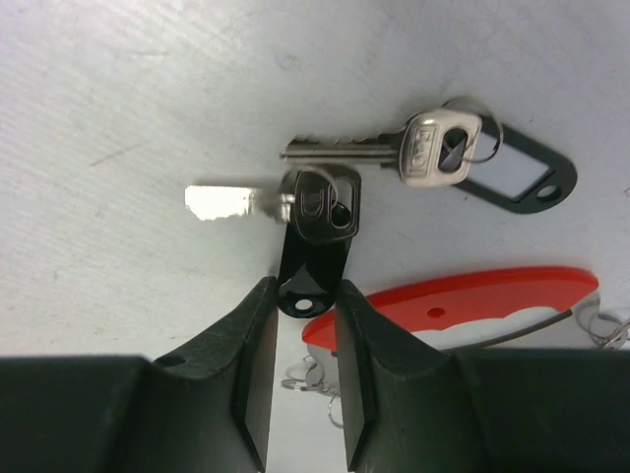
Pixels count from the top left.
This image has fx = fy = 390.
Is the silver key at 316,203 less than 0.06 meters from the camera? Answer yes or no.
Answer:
no
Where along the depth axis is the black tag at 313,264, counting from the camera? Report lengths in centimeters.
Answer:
Close to 13.2 centimeters.
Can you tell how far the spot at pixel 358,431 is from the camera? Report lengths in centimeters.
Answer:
Roughly 7.4 centimeters from the viewpoint.
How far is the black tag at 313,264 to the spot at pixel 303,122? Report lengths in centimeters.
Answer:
They're about 4.9 centimeters apart.
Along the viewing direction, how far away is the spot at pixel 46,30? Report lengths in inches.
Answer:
Depth: 3.5 inches.
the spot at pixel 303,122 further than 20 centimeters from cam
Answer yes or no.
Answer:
no
